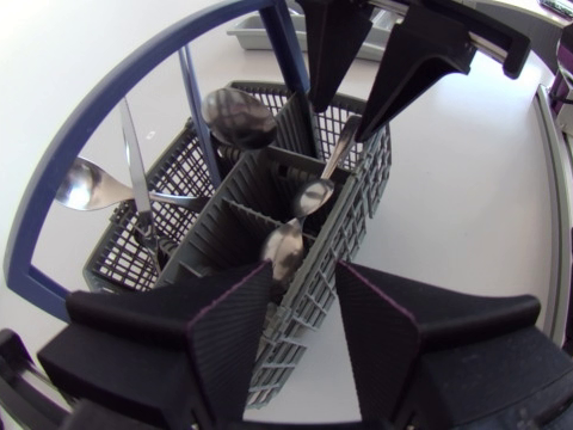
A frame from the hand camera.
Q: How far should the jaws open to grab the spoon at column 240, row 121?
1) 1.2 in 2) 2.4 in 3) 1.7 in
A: 1
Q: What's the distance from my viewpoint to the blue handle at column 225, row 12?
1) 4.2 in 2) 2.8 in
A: 1
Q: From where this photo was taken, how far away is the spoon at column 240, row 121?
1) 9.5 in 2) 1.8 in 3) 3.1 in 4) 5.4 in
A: 4
